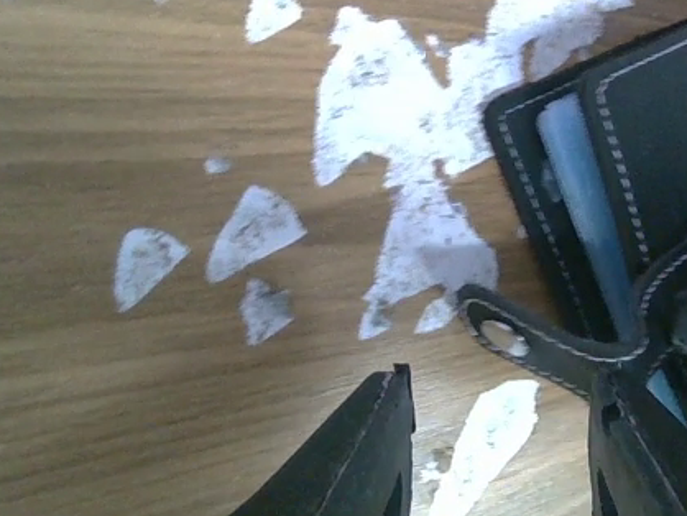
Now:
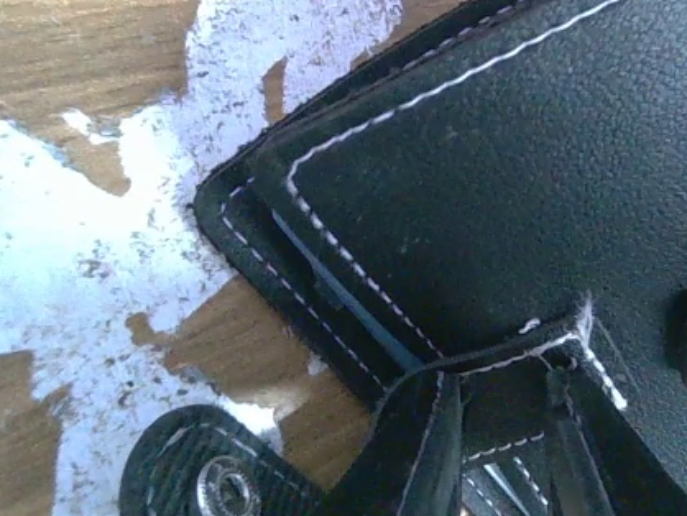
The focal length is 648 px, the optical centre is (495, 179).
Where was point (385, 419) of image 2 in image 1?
on the gripper
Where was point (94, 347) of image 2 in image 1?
[416, 170]
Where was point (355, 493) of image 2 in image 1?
on the gripper
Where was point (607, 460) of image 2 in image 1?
on the gripper
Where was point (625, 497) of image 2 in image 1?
on the gripper
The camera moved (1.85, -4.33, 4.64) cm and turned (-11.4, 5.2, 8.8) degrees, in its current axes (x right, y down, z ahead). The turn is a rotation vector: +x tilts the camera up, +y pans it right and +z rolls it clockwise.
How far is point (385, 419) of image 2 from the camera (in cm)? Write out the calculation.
Same point in image 1: it moves with the camera, so can't triangulate
Estimated depth ~ 7.6 cm
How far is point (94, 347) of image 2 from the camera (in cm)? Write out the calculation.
Same point in image 1: (416, 170)
Lens distortion: small
With the camera's turn undone = (416, 170) rotated by (11.4, -5.2, -8.8) degrees = (343, 56)
Shift in y = 56 - 347 = -291 px
Pixels from centre = 56 - 179 = -123 px
Depth = (focal length * move down - pixels from centre * move ahead) / shift = (648 * (-4.33) - (-123) * 4.64) / (-291) = (-2805.84 - (-570.72)) / (-291) = -2235.12 / (-291) = 7.7 cm
